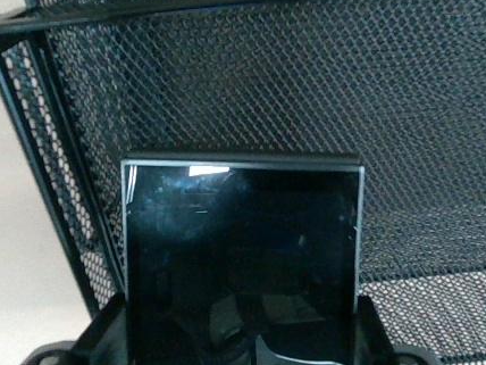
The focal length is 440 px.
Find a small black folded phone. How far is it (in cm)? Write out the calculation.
Pixel: (244, 280)
Opposite edges: (127, 282), (357, 285)
Size in the image = √((357 − 127)² + (285 − 282)²) = 230 px
True size ≈ 7.2 cm
Depth = focal length × true size ÷ size in the image = 440 × 7.2 ÷ 230 = 13.8 cm
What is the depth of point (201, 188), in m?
0.13
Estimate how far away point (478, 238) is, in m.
0.32
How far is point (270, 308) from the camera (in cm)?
13.6
